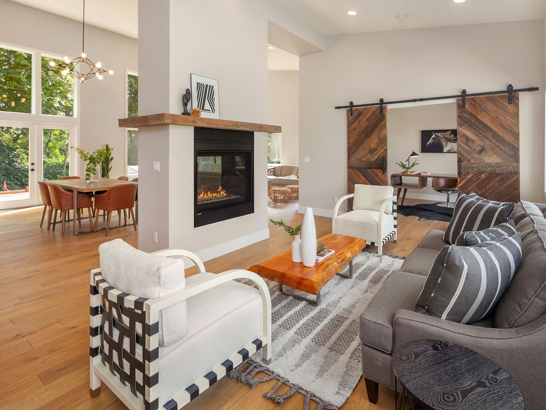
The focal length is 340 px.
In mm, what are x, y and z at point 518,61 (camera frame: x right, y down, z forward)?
(3490, -2047, 4810)

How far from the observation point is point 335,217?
423 centimetres

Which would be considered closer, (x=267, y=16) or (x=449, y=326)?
(x=449, y=326)

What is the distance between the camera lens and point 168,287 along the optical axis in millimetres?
1453

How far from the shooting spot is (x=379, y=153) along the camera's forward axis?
20.0ft

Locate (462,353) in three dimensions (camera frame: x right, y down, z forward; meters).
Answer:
(0.66, 0.52, 1.18)

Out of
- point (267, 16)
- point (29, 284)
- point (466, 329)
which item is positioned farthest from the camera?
point (267, 16)

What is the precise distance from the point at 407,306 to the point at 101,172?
274 inches

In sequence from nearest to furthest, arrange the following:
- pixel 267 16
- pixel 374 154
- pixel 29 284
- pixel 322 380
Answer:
pixel 322 380
pixel 29 284
pixel 267 16
pixel 374 154

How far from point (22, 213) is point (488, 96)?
8.50 metres

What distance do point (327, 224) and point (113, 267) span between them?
4582 millimetres

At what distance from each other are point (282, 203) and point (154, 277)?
698 cm

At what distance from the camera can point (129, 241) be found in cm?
478

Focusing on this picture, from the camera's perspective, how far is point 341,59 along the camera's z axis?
6.25m

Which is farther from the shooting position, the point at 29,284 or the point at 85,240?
the point at 85,240

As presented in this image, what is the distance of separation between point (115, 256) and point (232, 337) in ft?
2.26

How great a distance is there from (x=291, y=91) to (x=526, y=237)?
10616 mm

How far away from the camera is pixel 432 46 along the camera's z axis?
17.8ft

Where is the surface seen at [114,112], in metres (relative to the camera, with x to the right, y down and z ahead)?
(-3.82, -2.23, 8.42)

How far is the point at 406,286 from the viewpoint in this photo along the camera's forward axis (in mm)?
1972

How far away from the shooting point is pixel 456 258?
1.43 meters

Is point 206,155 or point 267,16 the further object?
point 267,16

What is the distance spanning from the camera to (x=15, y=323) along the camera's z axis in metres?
2.52
